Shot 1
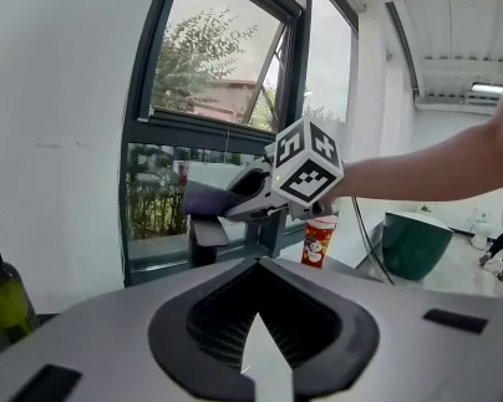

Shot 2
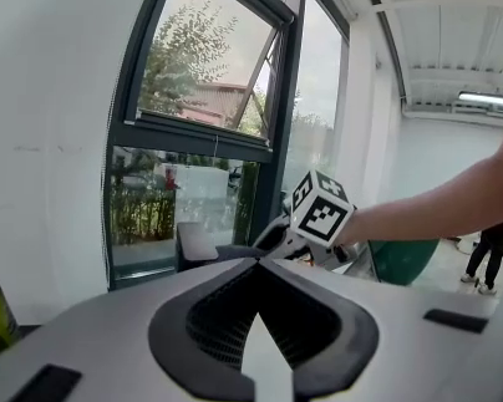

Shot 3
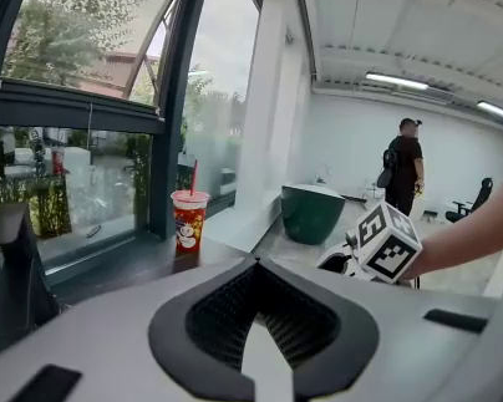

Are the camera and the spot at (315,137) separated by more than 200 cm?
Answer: Yes
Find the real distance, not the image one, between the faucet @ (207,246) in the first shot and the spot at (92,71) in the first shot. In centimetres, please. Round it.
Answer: 35 cm
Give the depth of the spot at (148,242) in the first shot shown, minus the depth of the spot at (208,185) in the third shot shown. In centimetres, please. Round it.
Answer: -78 cm
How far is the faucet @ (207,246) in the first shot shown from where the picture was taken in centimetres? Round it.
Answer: 23 cm
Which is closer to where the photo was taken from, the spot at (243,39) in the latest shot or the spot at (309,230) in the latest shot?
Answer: The spot at (243,39) in the latest shot
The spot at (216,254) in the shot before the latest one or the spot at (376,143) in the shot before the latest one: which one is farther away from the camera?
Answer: The spot at (376,143) in the shot before the latest one
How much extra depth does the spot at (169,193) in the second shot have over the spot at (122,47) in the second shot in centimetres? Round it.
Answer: 60 cm
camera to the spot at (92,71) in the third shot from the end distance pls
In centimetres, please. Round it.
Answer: 22 cm
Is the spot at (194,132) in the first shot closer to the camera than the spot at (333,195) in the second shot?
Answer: No
